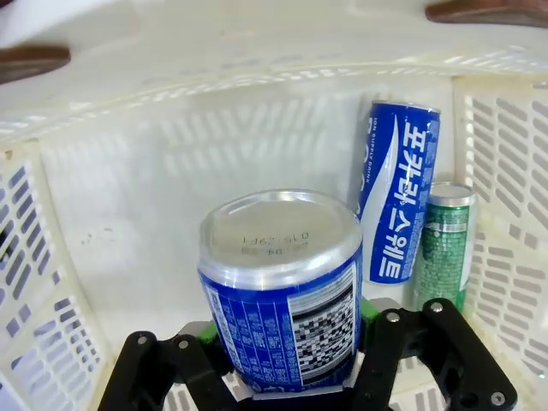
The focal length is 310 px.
Depth comparison of the blue can @ (281, 286) and the green can @ (445, 243): the farther is the green can.
The range from the camera to the point at (122, 196) is 227 millimetres.
The distance from the green can @ (445, 243) to the point at (371, 311) is 144 millimetres.
Seen from the camera, the point at (148, 283) lies at a depth of 252 millimetres.
The depth at the point at (459, 162) is 238 millimetres.
The straight-line distance between the blue can @ (281, 286) and the point at (122, 196) is 194 millimetres.
